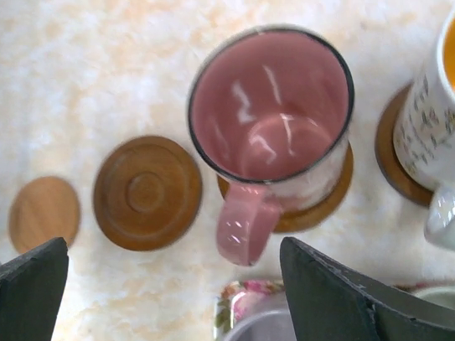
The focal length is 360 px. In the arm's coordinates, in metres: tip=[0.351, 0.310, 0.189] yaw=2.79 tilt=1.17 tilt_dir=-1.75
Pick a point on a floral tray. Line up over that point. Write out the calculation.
Floral tray: at (244, 292)
Going straight down, the gripper lands at: (254, 269)
Offset right in the image ≈ -0.008 m
Offset up in the image ≈ -0.018 m
Image right, in the arm's axes = (cos(yaw), sin(yaw)) = (cos(2.79), sin(2.79)) = (-0.939, 0.344)
Image up, in the arm's axes = (-sin(yaw), cos(yaw)) = (-0.344, -0.939)
Move = offset right · image right + offset up · image up = -0.008 · (-0.939, 0.344) + (-0.018) · (-0.344, -0.939) = (0.014, 0.014) m
Target = tip + move = (0.351, 0.310) + (0.014, 0.014) = (0.365, 0.324) m
Length of the move = √(0.014² + 0.014²) = 0.01980 m
Lined up to begin with (within 0.02 m)? 0.01980 < 0.02, so yes
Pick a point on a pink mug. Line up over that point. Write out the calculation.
Pink mug: at (271, 98)
Going straight down, the gripper lands at: (254, 269)
Offset right in the image ≈ 0.030 m
Offset up in the image ≈ 0.121 m
Image right, in the arm's axes = (cos(yaw), sin(yaw)) = (cos(2.79), sin(2.79)) = (-0.939, 0.344)
Image up, in the arm's axes = (-sin(yaw), cos(yaw)) = (-0.344, -0.939)
Move = offset right · image right + offset up · image up = 0.030 · (-0.939, 0.344) + 0.121 · (-0.344, -0.939) = (-0.070, -0.103) m
Target = tip + move = (0.351, 0.310) + (-0.070, -0.103) = (0.281, 0.207) m
Length of the move = √((-0.070)² + (-0.103)²) = 0.125 m
Lined up to begin with (within 0.02 m)? 0.125 ≥ 0.02, so no
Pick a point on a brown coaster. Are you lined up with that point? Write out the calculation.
Brown coaster: at (147, 184)
Going straight down, the gripper lands at: (254, 269)
Offset right in the image ≈ -0.094 m
Offset up in the image ≈ 0.081 m
Image right, in the arm's axes = (cos(yaw), sin(yaw)) = (cos(2.79), sin(2.79)) = (-0.939, 0.344)
Image up, in the arm's axes = (-sin(yaw), cos(yaw)) = (-0.344, -0.939)
Move = offset right · image right + offset up · image up = -0.094 · (-0.939, 0.344) + 0.081 · (-0.344, -0.939) = (0.060, -0.108) m
Target = tip + move = (0.351, 0.310) + (0.060, -0.108) = (0.411, 0.202) m
Length of the move = √(0.060² + (-0.108)²) = 0.124 m
Lined up (within 0.02 m)? 0.124 ≥ 0.02, so no
